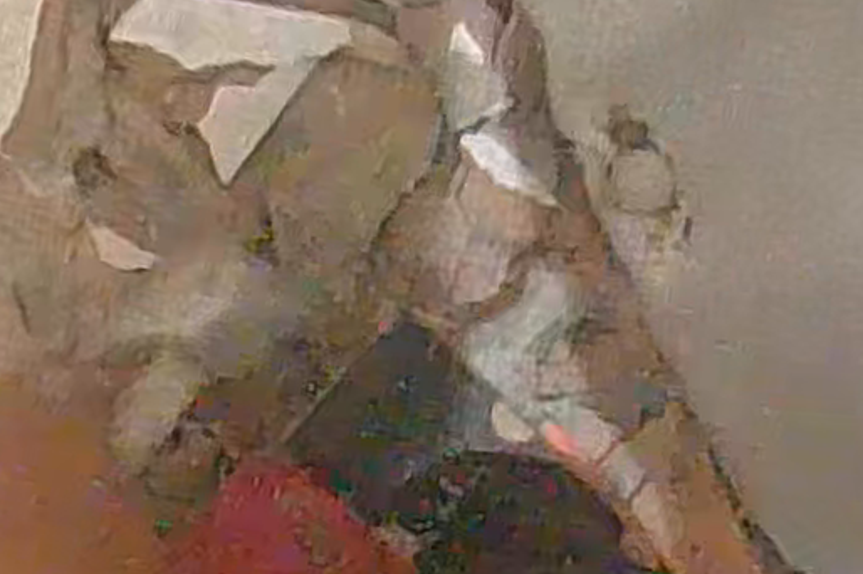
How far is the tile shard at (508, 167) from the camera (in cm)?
54.3
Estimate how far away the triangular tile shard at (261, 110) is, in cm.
52.4
